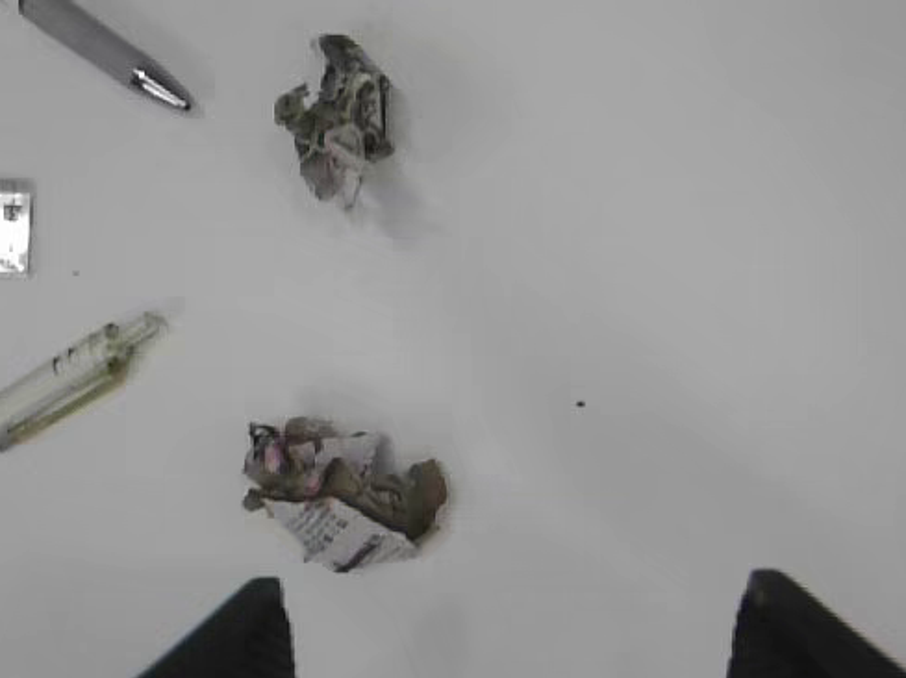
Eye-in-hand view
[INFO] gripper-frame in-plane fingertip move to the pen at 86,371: left: 5 inches, down: 1 inch
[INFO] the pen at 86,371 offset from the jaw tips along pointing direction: 6 inches
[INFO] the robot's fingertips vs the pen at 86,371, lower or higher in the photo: lower
